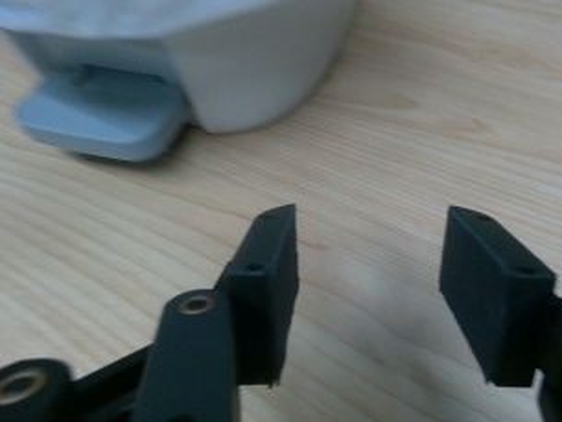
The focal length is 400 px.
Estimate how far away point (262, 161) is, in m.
0.186
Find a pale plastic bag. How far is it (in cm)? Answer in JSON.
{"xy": [105, 19], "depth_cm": 13.8}
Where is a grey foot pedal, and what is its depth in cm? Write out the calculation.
Position in the image: (105, 113)
Edges: (27, 99), (183, 125)
Apparent size = √((183 - 27)² + (125 - 99)²) = 158 px
Real size ≈ 6.8 cm
Distance from the camera = focal length × real size / apparent size = 400 × 6.8 / 158 = 17.2 cm
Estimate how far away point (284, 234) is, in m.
0.089
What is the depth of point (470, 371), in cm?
13.3
